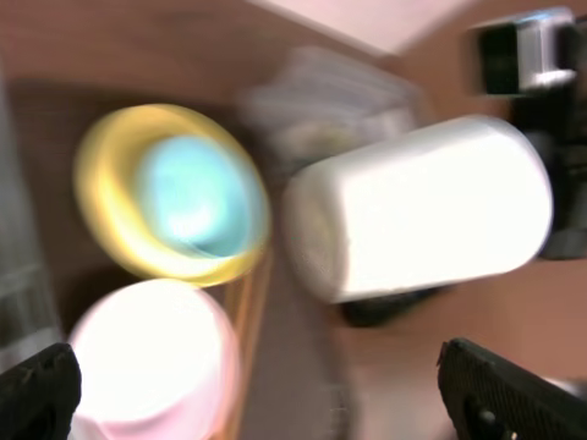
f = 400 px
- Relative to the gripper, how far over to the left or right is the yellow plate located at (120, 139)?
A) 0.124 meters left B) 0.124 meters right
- A) 0.124 meters left
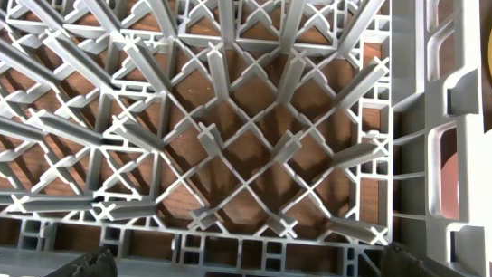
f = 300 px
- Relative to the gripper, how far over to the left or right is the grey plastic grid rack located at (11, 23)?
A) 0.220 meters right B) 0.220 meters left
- B) 0.220 meters left
